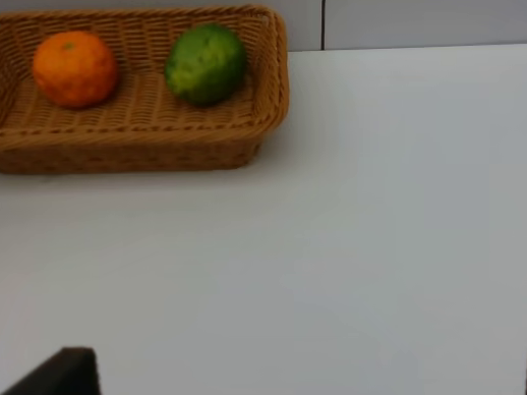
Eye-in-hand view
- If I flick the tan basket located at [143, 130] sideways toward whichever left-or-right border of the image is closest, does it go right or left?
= left
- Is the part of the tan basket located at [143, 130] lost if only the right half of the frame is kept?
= yes
